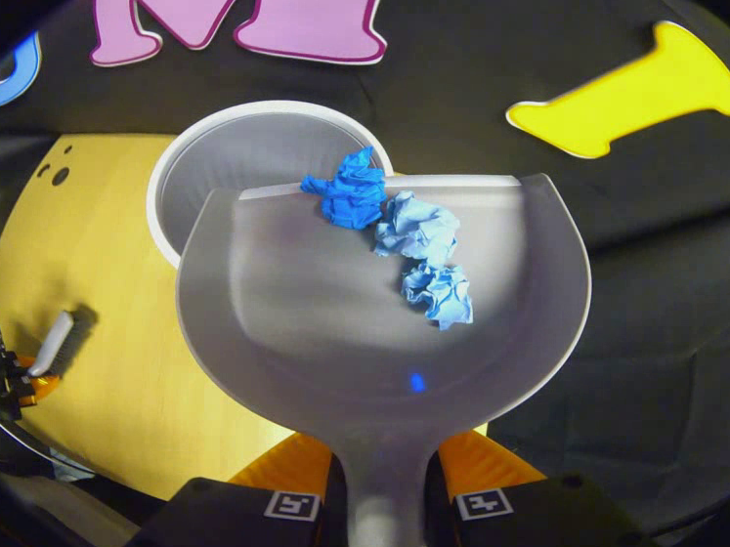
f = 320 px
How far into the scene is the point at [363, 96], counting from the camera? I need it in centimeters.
31.0 cm
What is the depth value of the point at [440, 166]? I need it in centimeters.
45.6 cm
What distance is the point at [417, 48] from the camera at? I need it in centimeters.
21.5 cm
